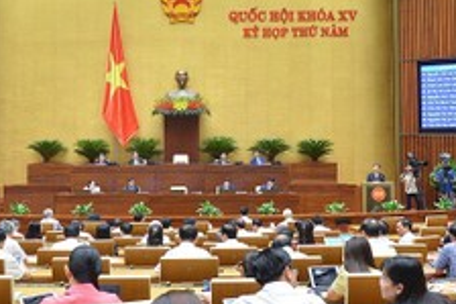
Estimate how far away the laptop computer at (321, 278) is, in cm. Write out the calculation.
Endpoints: (308, 276), (337, 276)
Physical size ≈ 17.3 cm
Size in the image = 337 - 308 = 29 px
Focal length ≈ 810 px
Depth = focal length · physical size / size in the image = 810 · 17.3 / 29 = 483.2 cm
